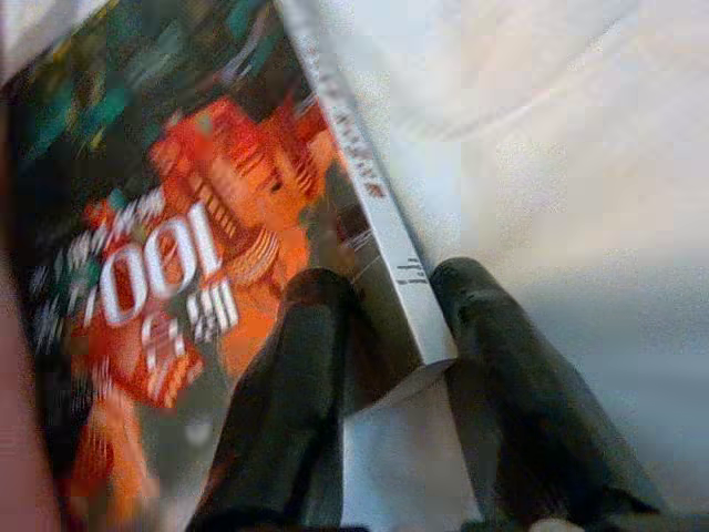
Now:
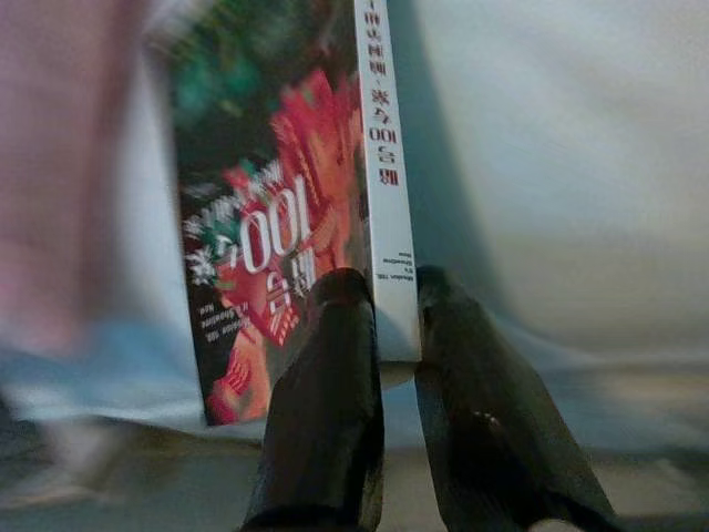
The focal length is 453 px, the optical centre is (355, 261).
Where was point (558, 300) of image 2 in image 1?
out of view
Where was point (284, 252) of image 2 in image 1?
moved
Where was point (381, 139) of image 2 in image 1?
moved
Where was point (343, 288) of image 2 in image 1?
on the gripper
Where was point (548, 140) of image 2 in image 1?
out of view
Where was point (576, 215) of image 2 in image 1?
out of view
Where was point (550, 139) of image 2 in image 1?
out of view
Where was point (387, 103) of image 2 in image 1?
moved
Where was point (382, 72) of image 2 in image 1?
moved
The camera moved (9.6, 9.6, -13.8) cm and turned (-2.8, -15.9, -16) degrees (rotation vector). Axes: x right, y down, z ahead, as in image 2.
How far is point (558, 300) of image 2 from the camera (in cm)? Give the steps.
In image 1: out of view, so can't triangulate
Depth by eye ~ 14.8 cm
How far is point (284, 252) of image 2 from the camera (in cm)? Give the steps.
In image 1: it moved, so can't triangulate
Depth by eye ~ 16.7 cm
